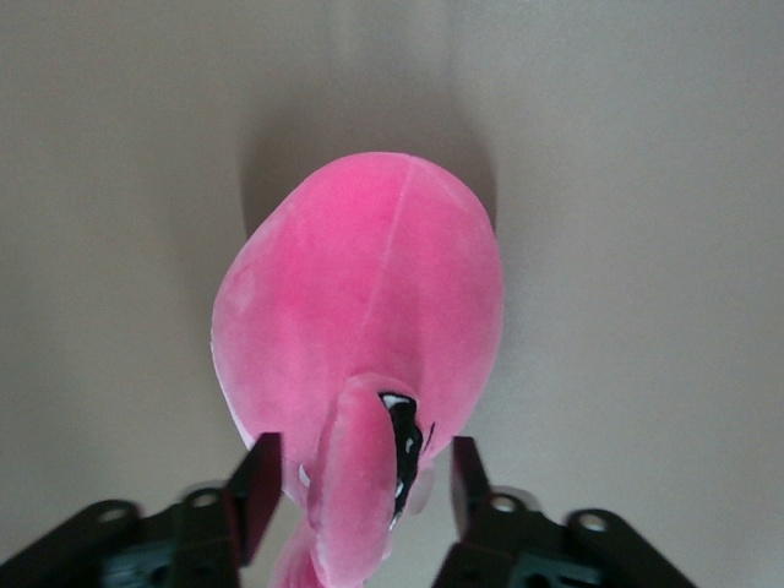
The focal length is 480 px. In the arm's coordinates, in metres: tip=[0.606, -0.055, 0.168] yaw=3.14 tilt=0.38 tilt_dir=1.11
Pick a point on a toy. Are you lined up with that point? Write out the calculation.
Toy: pixel (355, 306)
Spot straight below the gripper: (365, 478)
Gap right in the picture ≈ -0.010 m
Gap up in the picture ≈ 0.047 m
Picture right, in the arm's axes = (cos(yaw), sin(yaw)) = (cos(3.14), sin(3.14)) = (-1.000, 0.002)
Picture up, in the arm's axes = (-sin(yaw), cos(yaw)) = (-0.002, -1.000)
Move = gap right * picture right + gap up * picture up = -0.010 * (-1.000, 0.002) + 0.047 * (-0.002, -1.000) = (0.010, -0.047) m
New position = tip + move = (0.606, -0.055) + (0.010, -0.047) = (0.616, -0.102) m
Distance to move = sqrt(0.010^2 + (-0.047)^2) = 0.048 m
Lined up (within 0.02 m)? 0.048 >= 0.02, so no
